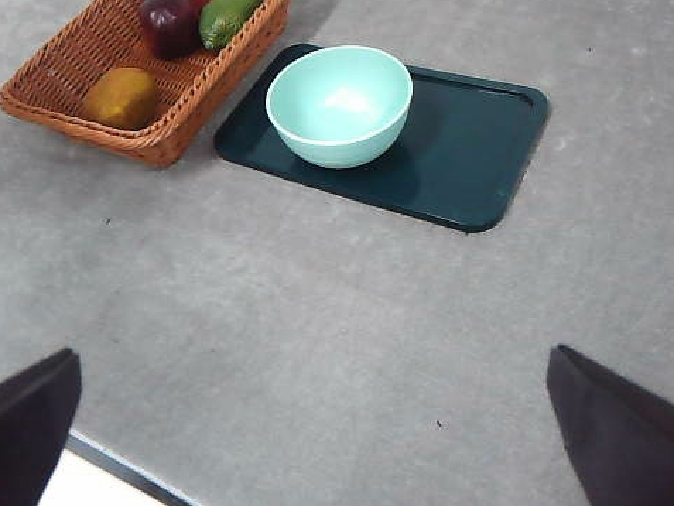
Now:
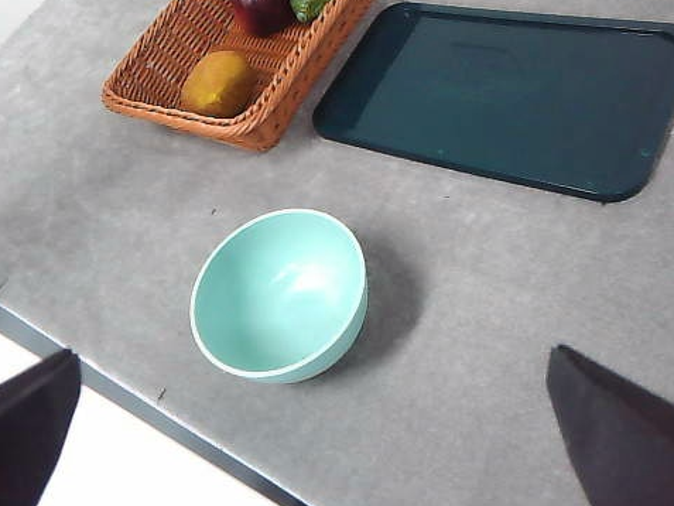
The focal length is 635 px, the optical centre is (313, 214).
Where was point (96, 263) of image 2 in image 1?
out of view
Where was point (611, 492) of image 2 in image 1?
on the gripper
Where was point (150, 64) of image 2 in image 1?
[51, 72]
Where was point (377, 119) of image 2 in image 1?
[275, 145]
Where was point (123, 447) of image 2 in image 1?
out of view
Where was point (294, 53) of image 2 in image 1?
[201, 76]
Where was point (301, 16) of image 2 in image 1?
[209, 44]
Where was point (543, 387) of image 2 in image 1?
[410, 388]
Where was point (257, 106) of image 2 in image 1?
[163, 122]
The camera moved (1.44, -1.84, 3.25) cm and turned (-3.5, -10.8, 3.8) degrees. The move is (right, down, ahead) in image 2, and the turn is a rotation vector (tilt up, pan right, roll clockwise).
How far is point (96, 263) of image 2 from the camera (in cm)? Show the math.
Match in image 1: out of view, so can't triangulate
Depth ≈ 55.5 cm
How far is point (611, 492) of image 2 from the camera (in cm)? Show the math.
Match in image 1: it moves with the camera, so can't triangulate
Depth ≈ 10.1 cm
